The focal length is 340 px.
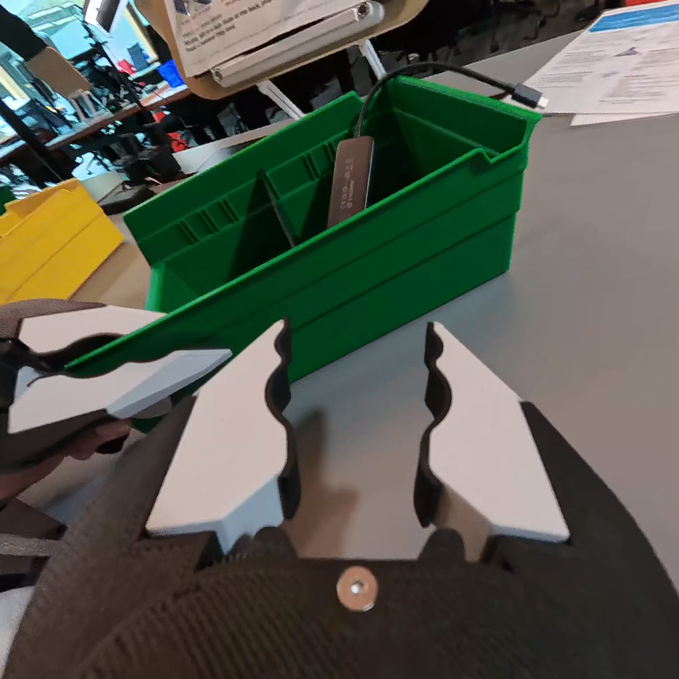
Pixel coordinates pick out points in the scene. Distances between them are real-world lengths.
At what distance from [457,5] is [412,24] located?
232 mm

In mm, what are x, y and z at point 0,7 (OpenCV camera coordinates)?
(-1763, -1734, 1995)

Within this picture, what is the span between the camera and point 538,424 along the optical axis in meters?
0.08

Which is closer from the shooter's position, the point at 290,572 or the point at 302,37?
the point at 290,572

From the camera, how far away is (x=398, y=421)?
0.21 m

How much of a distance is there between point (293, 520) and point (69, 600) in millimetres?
155

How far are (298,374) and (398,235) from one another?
122mm

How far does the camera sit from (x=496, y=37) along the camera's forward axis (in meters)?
2.81

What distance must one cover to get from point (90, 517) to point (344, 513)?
144 millimetres

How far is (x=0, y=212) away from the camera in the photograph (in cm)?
83.3

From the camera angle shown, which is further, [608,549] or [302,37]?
[302,37]

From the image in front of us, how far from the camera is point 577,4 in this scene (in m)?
2.69

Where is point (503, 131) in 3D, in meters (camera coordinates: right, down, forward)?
(0.094, -0.117, 0.194)

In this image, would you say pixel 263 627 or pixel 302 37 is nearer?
pixel 263 627

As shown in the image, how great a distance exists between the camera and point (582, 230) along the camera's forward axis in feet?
0.81

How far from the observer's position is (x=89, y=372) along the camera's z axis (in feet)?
0.65

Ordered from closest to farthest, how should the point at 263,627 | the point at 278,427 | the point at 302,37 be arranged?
the point at 263,627, the point at 278,427, the point at 302,37

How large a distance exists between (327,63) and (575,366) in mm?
2588

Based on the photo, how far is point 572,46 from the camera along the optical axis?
0.45 metres

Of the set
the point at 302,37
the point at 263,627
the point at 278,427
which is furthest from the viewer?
the point at 302,37

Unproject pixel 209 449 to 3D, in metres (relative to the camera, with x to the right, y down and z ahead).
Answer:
(-0.028, 0.025, 0.077)

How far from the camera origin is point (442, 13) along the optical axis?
69.63 inches

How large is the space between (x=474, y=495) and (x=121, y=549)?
0.06 metres
